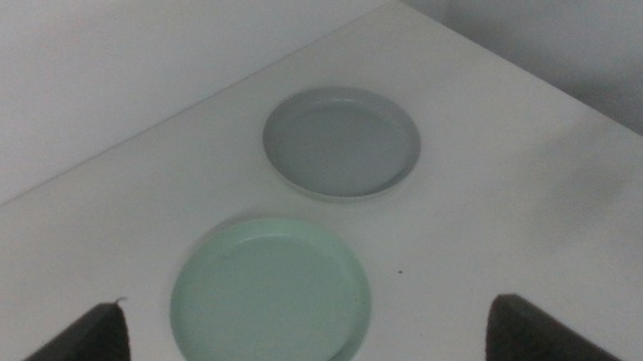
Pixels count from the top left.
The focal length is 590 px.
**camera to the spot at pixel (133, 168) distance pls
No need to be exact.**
69 cm

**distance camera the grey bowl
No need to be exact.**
73 cm

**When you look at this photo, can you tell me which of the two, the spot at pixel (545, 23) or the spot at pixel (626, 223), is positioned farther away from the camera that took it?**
The spot at pixel (545, 23)

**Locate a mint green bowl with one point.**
(268, 304)

